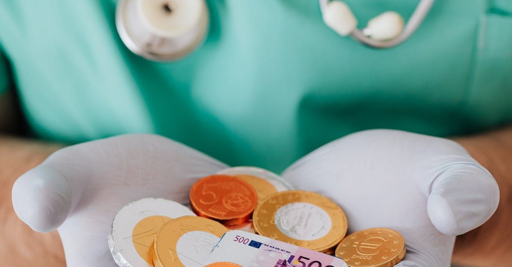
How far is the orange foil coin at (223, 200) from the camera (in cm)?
57.2
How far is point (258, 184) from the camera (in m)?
0.599
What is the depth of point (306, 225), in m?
0.565
